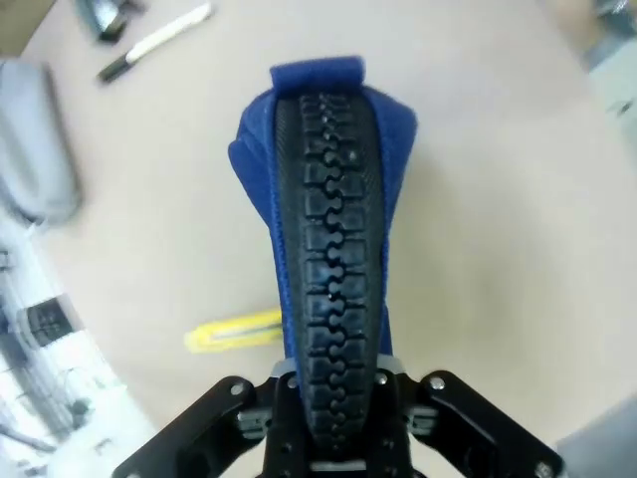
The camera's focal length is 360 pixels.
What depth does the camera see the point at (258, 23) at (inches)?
9.9 inches
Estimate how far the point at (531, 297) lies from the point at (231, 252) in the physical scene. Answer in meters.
0.251 meters
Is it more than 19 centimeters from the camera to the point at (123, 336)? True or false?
true
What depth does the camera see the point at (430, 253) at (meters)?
0.262 meters
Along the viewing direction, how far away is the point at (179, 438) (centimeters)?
8.6 centimeters
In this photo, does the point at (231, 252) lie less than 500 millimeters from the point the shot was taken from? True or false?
true
